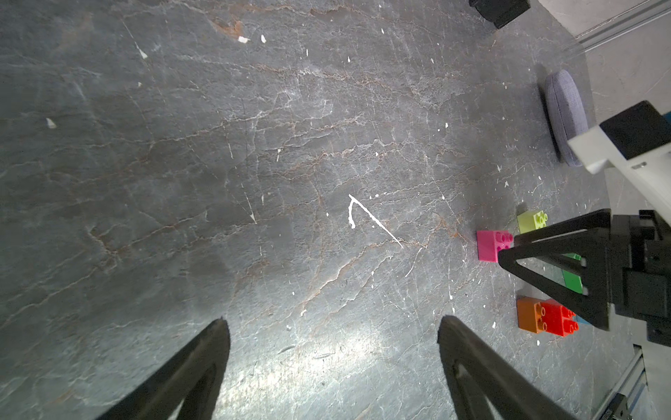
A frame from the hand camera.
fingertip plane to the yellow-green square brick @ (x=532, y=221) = 7.9 in
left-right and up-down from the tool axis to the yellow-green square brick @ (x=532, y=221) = right: 10.2 in, down: 2.9 in
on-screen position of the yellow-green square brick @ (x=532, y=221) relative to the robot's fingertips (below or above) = above
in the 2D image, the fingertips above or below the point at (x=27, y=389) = above
